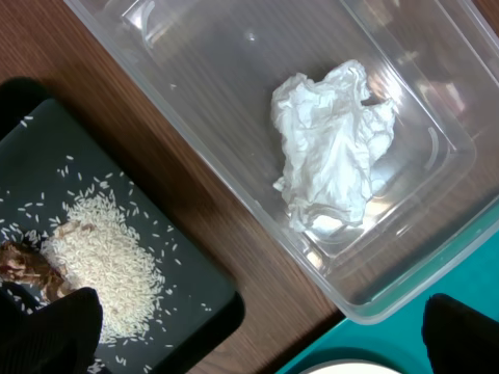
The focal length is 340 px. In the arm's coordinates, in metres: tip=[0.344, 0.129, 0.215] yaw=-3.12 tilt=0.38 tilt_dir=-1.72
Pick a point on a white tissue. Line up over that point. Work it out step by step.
White tissue: pixel (336, 130)
Going straight down, the gripper lands at: (247, 203)
Error right in the picture ≈ 0.067 m
Error up in the picture ≈ 0.065 m
Picture right, in the arm's axes = (cos(yaw), sin(yaw)) = (cos(-3.12), sin(-3.12)) = (-1.000, -0.022)
Picture up, in the arm's axes = (-sin(yaw), cos(yaw)) = (0.022, -1.000)
Move = error right × picture right + error up × picture up = 0.067 × (-1.000, -0.022) + 0.065 × (0.022, -1.000) = (-0.066, -0.066) m
New position = tip + move = (0.344, 0.129) + (-0.066, -0.066) = (0.278, 0.063) m
Length of the move = √((-0.066)² + (-0.066)²) = 0.093 m
Lined up to begin with (within 0.02 m)? 0.093 ≥ 0.02, so no
